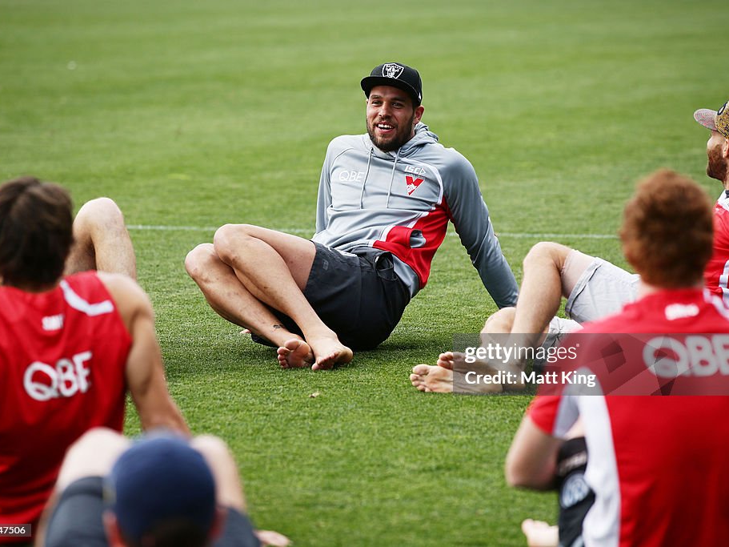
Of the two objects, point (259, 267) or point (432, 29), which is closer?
point (259, 267)

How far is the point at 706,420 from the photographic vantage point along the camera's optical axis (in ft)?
15.8

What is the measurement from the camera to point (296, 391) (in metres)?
9.38

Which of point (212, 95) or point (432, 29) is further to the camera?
point (432, 29)

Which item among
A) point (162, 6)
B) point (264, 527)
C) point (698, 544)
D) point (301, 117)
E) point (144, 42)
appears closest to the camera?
point (698, 544)

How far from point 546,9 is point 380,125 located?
55748 millimetres

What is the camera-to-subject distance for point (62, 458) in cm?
595

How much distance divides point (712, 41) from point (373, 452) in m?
38.7

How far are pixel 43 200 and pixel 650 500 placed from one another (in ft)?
5.91

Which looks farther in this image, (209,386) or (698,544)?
(209,386)

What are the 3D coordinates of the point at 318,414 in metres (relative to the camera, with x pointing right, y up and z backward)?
(-0.19, -0.58, -8.80)

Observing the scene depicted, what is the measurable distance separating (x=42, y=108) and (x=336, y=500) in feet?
75.1

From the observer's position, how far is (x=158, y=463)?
153 inches

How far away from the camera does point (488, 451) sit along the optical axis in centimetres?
801

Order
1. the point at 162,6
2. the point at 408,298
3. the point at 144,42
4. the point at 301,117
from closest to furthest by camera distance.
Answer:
1. the point at 408,298
2. the point at 301,117
3. the point at 144,42
4. the point at 162,6

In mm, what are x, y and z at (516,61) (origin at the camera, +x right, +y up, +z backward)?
(2869, 4001, -40520)

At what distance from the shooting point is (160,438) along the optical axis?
4.03 meters

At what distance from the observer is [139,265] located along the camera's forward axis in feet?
47.4

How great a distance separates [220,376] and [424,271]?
141 cm

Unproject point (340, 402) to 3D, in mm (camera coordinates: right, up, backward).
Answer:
(-102, -545, -9086)

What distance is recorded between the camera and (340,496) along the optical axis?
23.8 ft

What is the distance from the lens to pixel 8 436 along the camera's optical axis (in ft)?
19.0

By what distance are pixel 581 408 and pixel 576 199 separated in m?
14.0
